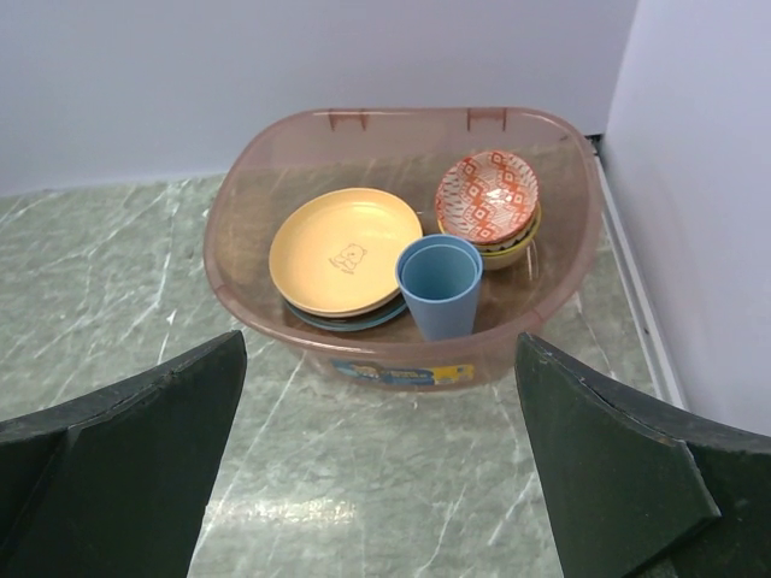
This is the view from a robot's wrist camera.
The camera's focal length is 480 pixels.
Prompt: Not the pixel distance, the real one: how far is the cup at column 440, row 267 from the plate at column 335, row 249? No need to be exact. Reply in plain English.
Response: That's roughly 17 centimeters.

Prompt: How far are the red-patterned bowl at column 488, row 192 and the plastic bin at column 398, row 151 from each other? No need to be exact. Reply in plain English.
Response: It's about 13 centimeters.

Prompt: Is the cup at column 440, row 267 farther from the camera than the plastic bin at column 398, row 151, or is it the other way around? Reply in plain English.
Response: The plastic bin, I'd say.

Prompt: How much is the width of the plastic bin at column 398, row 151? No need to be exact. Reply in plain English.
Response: It measures about 39 centimeters.

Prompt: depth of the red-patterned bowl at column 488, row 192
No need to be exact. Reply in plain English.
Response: The depth is 59 centimeters.

